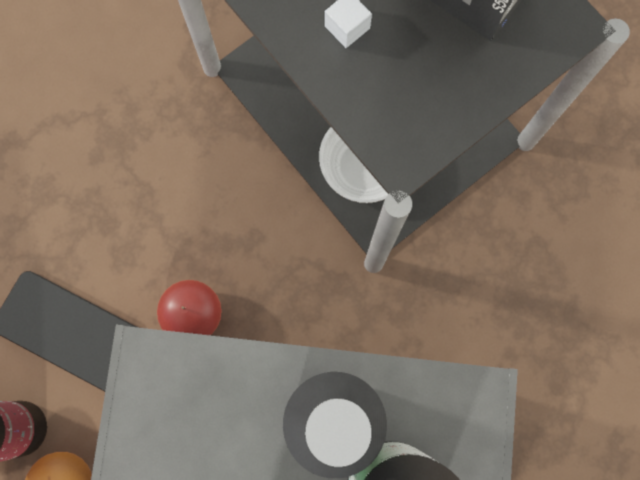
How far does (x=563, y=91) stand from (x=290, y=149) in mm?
314

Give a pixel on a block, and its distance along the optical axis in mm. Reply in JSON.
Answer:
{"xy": [347, 20], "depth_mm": 608}

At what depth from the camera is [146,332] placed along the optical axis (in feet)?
1.958

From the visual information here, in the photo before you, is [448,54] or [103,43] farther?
[103,43]

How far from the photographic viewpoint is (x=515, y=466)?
84.5 cm

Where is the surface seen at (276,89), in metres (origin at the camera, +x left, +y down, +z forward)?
(0.051, -0.177, 0.921)

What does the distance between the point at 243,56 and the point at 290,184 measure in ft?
0.543

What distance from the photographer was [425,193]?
0.897 meters

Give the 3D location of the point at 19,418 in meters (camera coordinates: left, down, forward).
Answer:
(0.301, 0.179, 0.783)

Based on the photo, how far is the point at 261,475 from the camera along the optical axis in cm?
57.6

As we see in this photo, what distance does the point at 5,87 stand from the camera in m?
0.929

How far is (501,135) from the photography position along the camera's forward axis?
910mm

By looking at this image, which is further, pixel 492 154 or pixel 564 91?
pixel 492 154

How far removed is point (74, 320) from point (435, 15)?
1.679 feet

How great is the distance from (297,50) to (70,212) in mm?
399

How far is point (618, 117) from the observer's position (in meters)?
0.921

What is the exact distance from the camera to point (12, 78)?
931mm

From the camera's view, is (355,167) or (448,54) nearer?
(448,54)
